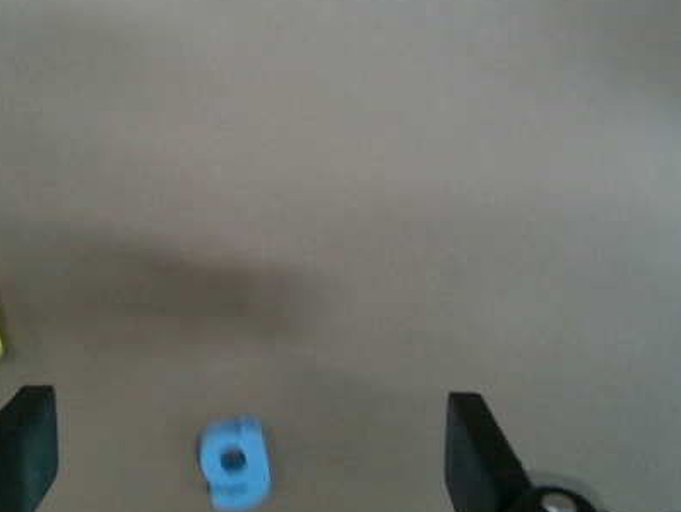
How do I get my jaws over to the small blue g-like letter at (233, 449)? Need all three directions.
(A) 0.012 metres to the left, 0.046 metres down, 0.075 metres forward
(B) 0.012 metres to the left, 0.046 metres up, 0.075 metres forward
(A) 0.012 metres to the left, 0.046 metres down, 0.075 metres forward
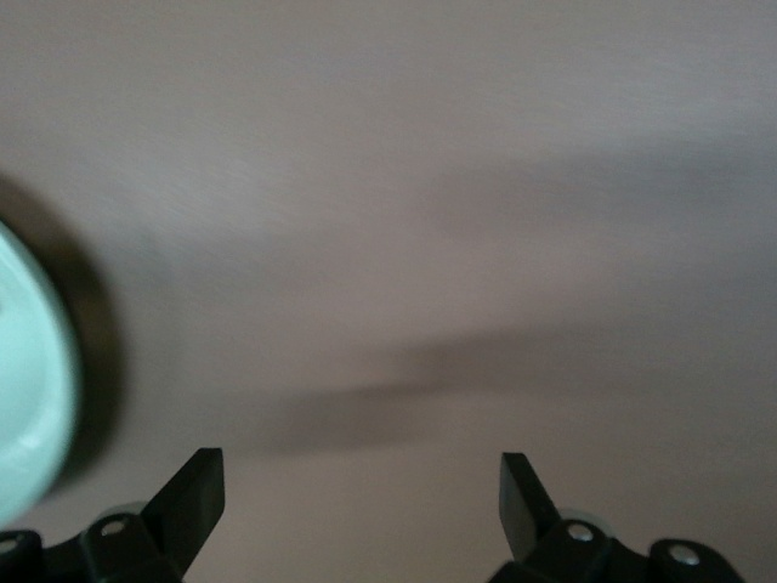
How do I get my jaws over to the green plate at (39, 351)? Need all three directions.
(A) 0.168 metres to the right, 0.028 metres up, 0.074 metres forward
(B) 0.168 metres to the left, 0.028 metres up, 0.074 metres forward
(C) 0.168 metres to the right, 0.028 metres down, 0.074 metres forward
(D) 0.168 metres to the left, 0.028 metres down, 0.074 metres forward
(B) 0.168 metres to the left, 0.028 metres up, 0.074 metres forward
